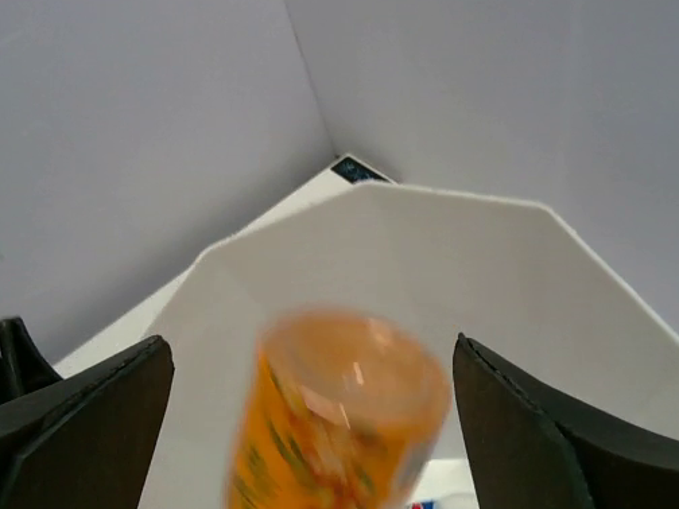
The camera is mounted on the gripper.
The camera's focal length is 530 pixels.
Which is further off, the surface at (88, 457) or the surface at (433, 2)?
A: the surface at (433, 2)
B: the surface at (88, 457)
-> A
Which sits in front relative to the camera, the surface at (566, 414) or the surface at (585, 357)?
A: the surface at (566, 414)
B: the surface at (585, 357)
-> A
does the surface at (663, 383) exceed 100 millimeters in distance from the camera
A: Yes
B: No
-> A
